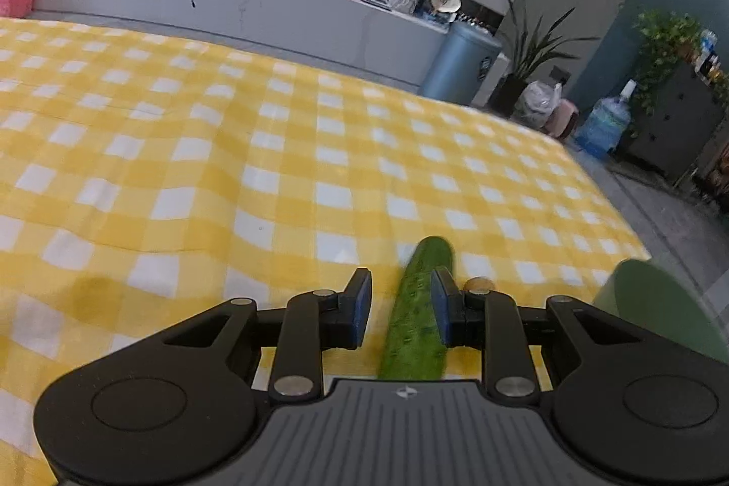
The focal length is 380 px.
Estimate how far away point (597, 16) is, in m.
2.007
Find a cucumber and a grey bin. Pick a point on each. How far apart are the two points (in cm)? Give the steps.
Cucumber: pixel (414, 354), depth ≈ 18.4 cm
Grey bin: pixel (470, 51), depth ≈ 150.1 cm
Offset across the image ≈ 70.8 cm
Depth offset = 150.1 - 18.4 = 131.7 cm
Distance = √(offset across the image² + depth offset²) = √(70.8² + 131.7²) = 149.5 cm
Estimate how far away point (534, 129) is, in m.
2.120
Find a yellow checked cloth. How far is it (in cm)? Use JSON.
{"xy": [172, 179], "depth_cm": 23.1}
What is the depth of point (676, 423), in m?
0.041
